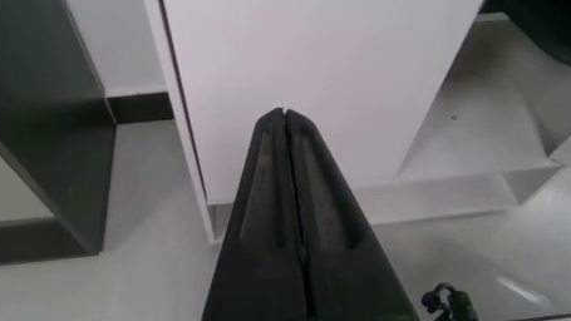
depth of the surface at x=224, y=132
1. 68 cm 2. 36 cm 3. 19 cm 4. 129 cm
2
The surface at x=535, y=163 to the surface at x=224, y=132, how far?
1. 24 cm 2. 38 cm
2
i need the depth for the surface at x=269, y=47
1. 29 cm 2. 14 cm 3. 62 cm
1
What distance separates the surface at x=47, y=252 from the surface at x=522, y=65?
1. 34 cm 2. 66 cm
2
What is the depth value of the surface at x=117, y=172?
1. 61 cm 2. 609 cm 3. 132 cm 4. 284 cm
1
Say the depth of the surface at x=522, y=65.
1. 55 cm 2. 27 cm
1
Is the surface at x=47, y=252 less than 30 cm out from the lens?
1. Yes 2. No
2
